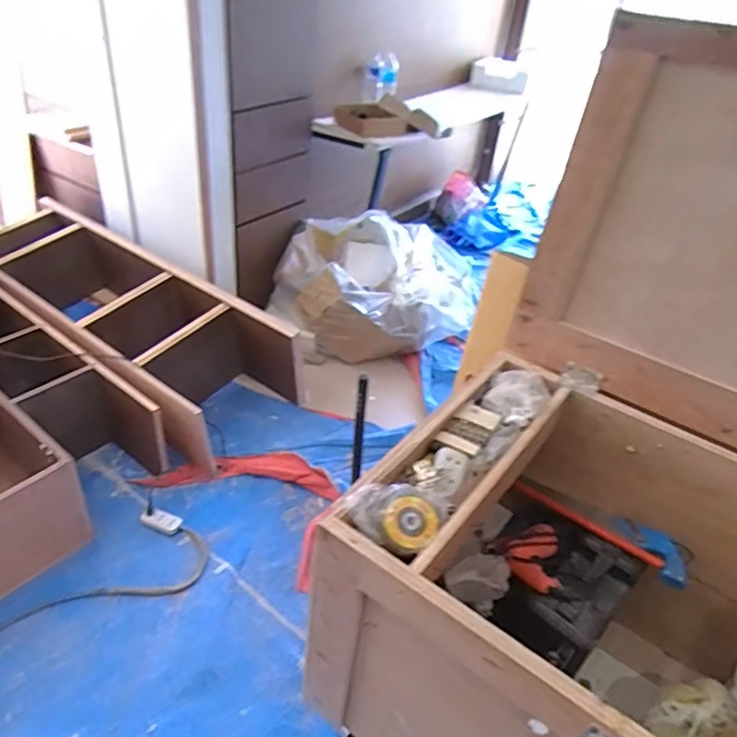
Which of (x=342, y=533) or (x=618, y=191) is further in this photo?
(x=618, y=191)

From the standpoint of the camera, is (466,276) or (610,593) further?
(466,276)

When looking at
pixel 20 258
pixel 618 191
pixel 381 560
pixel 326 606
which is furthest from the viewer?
pixel 20 258

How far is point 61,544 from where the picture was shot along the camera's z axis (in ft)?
5.09

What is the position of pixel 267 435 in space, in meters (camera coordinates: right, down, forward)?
(-0.368, 0.244, 2.083)

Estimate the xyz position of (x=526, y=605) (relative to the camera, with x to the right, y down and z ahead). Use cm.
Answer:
(31.2, 47.3, 117.6)

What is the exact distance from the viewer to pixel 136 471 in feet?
6.47

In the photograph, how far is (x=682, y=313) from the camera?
1.17m

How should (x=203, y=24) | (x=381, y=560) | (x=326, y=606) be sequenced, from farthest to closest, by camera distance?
(x=203, y=24) → (x=326, y=606) → (x=381, y=560)

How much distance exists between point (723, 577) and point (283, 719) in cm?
101.1

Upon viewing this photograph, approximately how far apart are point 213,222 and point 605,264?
1581 mm

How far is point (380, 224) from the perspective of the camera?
2.58m

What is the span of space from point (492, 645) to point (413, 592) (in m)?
0.12

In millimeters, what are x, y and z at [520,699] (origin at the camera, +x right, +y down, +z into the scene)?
(206, 455, 806)

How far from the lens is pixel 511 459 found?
1073 millimetres

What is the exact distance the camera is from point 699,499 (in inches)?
47.98

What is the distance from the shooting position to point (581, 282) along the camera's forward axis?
123.8 cm

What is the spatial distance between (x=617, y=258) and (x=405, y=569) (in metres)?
0.74

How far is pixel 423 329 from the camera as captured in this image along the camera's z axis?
2447 mm

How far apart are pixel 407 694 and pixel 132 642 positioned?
783 mm

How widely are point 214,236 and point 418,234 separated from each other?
97.8 cm

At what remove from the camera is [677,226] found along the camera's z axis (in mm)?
1107
